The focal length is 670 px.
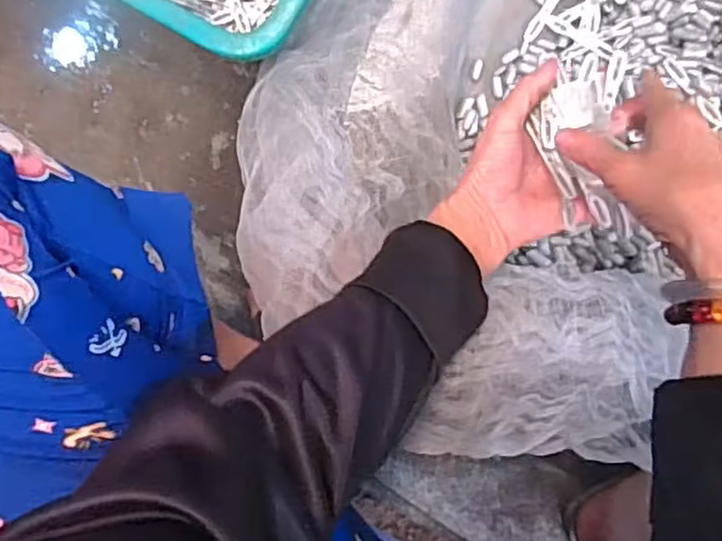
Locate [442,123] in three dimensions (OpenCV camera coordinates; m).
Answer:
(0.063, -0.115, 0.510)

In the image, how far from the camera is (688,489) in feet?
1.028

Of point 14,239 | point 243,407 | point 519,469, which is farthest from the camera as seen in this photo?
point 519,469

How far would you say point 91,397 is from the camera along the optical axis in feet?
0.975

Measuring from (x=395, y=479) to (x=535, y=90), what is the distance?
34.9cm

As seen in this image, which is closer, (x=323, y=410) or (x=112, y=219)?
(x=323, y=410)

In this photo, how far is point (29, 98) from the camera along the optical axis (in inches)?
24.19

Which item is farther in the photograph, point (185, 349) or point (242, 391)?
point (185, 349)

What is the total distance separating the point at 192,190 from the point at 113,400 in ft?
1.057

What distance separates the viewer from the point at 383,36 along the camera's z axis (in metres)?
0.537

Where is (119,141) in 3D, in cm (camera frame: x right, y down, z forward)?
(-21.7, -11.9, 60.4)

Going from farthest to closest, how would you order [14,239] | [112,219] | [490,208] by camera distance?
1. [490,208]
2. [112,219]
3. [14,239]

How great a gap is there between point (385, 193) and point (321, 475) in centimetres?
20.1

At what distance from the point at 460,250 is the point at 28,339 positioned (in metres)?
0.232

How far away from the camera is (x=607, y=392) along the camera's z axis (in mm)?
451

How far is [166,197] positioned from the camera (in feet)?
1.315

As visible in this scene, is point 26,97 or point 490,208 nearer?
point 490,208

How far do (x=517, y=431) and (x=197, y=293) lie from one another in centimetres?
23.3

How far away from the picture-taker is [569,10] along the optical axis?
1.797ft

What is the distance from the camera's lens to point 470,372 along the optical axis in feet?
1.461

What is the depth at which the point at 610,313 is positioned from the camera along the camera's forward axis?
450 millimetres

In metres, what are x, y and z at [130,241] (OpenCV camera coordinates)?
(-0.120, -0.017, 0.355)

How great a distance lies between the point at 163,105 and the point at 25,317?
37.4cm
